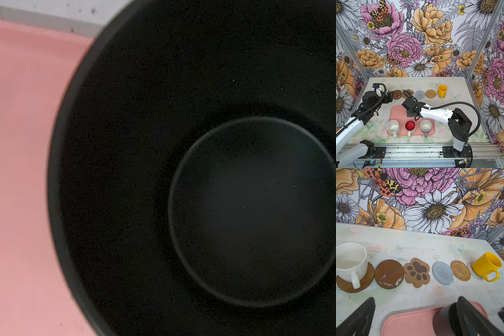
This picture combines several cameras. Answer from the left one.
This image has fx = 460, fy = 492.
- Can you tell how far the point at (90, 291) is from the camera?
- around 0.094m
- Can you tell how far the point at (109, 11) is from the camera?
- around 0.212m
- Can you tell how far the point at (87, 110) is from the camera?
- around 0.103m
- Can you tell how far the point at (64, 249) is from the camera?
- around 0.093m
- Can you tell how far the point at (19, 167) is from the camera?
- around 0.206m
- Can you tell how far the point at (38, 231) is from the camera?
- around 0.200m
